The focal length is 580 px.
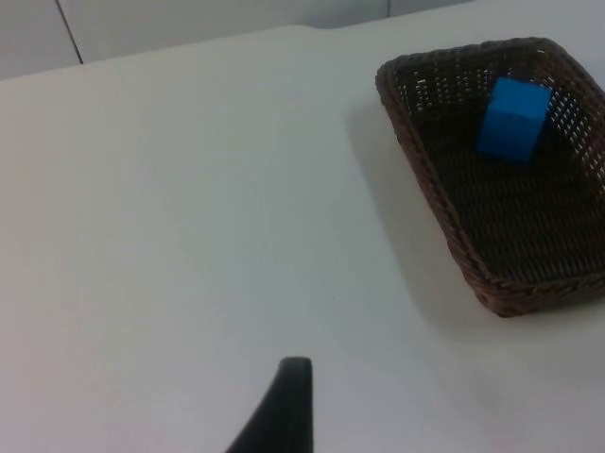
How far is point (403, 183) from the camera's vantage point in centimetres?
55.5

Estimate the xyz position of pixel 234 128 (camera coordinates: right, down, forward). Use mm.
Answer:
(-76, -116, 620)

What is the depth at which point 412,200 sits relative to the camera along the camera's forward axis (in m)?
0.54

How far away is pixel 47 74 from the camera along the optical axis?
0.70 meters

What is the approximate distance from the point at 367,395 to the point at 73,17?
54.2cm

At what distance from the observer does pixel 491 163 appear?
1.794 ft

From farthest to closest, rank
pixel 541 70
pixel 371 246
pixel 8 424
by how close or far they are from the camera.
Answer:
1. pixel 541 70
2. pixel 371 246
3. pixel 8 424

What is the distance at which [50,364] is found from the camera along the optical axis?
0.44 metres

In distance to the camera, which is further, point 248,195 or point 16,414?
point 248,195

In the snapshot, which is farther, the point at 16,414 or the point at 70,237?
the point at 70,237

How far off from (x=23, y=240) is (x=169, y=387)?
0.21 meters

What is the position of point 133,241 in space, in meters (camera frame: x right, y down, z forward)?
(-0.154, 0.004, 0.521)

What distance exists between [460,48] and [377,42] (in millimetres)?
160

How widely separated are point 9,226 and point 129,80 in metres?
0.24

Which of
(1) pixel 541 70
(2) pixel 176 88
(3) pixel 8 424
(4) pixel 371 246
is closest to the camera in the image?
(3) pixel 8 424

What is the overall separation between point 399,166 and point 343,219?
8.9 centimetres

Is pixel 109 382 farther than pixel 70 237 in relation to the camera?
No

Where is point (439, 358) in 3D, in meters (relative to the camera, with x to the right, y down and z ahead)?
(0.099, 0.090, 0.433)

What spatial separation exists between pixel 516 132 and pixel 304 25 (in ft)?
1.16

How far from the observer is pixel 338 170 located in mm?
570

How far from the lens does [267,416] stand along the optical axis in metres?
0.12

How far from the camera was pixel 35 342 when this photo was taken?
0.46m

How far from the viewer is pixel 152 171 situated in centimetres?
58.1
